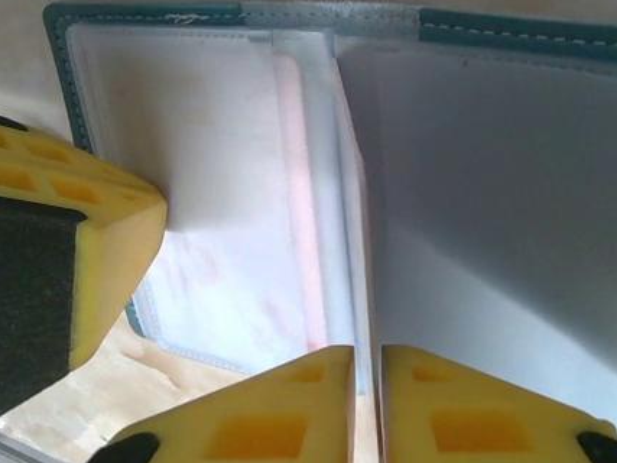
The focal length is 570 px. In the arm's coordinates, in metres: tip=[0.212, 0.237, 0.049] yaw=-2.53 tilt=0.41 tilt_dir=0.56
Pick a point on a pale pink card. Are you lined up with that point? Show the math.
Pale pink card: pixel (291, 180)
Where the gripper would land: (431, 261)
Offset right in the image ≈ -0.033 m
Offset up in the image ≈ 0.014 m
Image right, in the arm's axes = (cos(yaw), sin(yaw)) = (cos(-2.53), sin(-2.53)) = (-0.819, -0.574)
Image up, in the arm's axes = (-sin(yaw), cos(yaw)) = (0.574, -0.819)
Move = offset right × image right + offset up × image up = -0.033 × (-0.819, -0.574) + 0.014 × (0.574, -0.819) = (0.035, 0.007) m
Goal = tip + move = (0.212, 0.237) + (0.035, 0.007) = (0.247, 0.244) m
Distance to move = √(0.035² + 0.007²) = 0.036 m
Lined up (within 0.02 m)? 0.036 ≥ 0.02, so no
